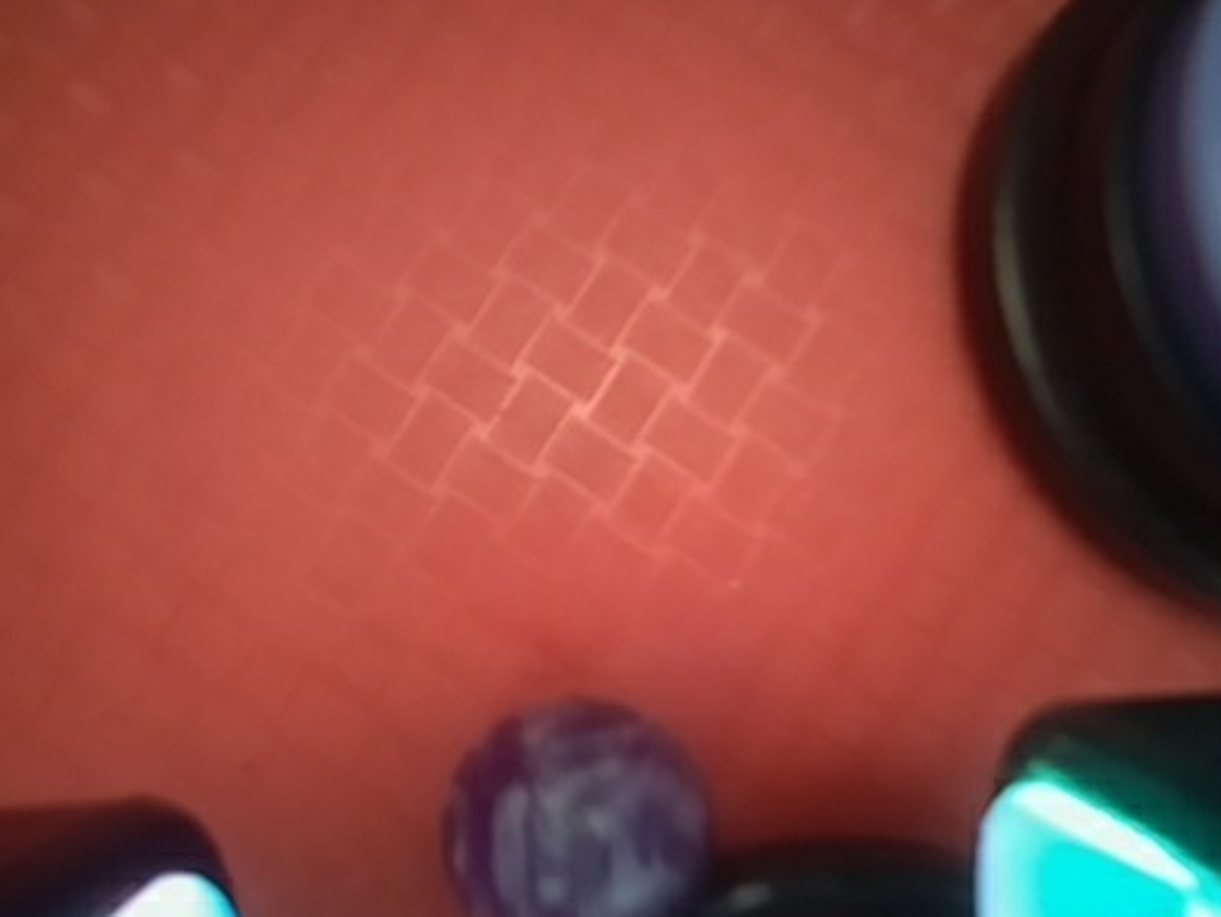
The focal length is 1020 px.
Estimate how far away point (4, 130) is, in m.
0.114
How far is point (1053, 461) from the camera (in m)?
0.113
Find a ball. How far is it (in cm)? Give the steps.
Location: (575, 820)
Opposite edges: (446, 837), (710, 837)
Apparent size = 710 - 446 = 264 px
Real size ≈ 2.4 cm
Depth = focal length × real size / apparent size = 1020 × 2.4 / 264 = 9.3 cm
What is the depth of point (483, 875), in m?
0.091
